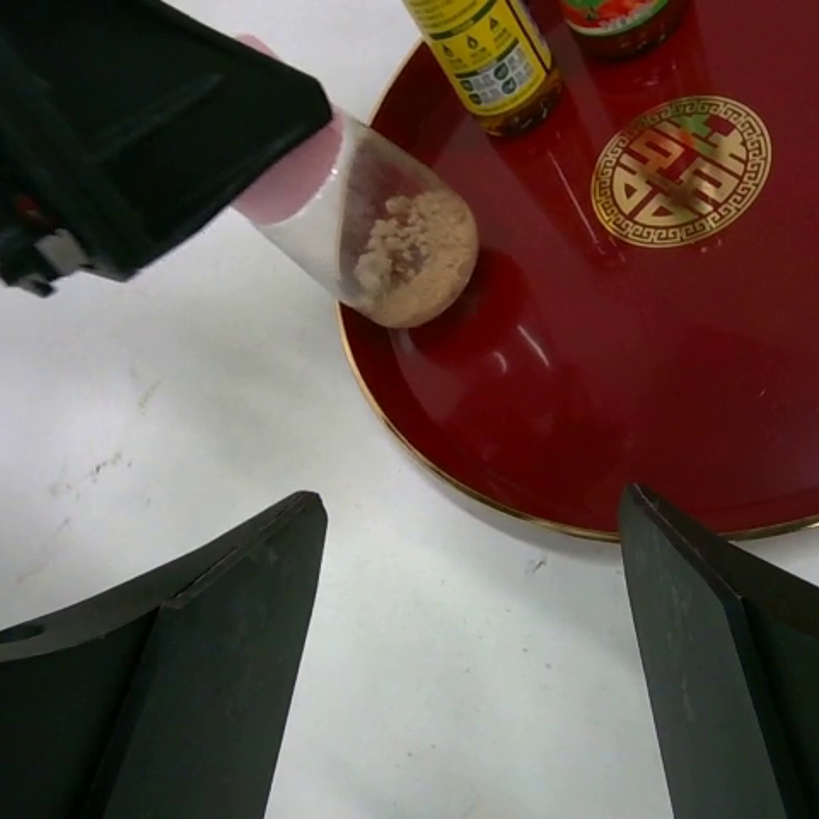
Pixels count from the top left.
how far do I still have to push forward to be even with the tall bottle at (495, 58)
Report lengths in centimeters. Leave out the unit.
20.2
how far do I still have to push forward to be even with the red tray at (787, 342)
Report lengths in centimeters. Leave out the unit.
8.1
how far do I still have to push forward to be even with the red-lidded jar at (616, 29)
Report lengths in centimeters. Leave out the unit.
22.0
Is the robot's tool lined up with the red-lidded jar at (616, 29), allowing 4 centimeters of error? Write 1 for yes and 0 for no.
0
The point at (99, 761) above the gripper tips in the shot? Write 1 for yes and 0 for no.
0
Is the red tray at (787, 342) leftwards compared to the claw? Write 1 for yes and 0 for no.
0
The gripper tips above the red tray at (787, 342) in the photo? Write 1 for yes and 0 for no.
0
